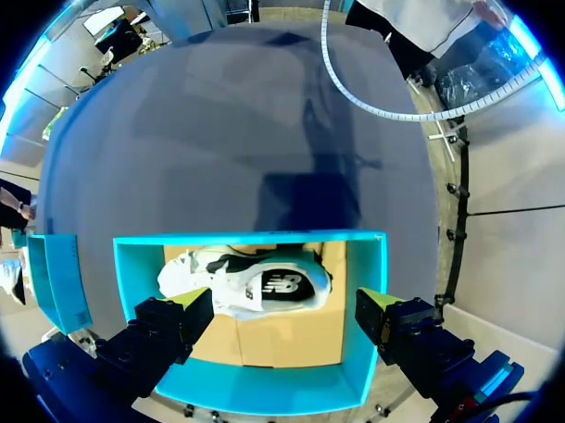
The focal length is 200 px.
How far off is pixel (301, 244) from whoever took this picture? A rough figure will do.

34 cm

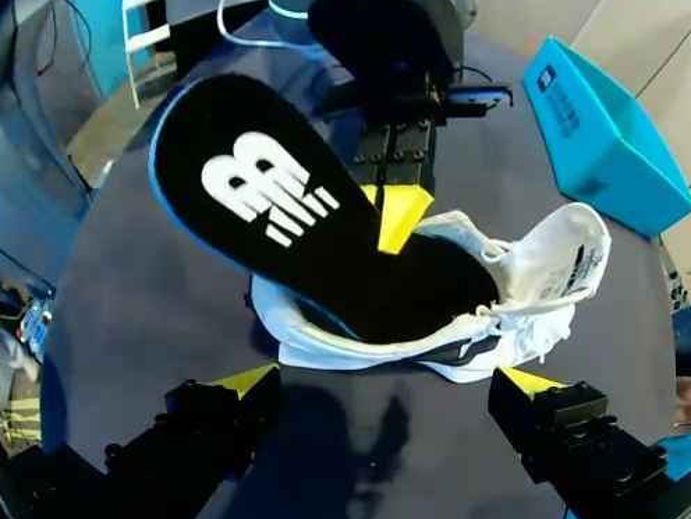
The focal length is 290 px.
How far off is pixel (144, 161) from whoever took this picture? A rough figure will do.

30 cm

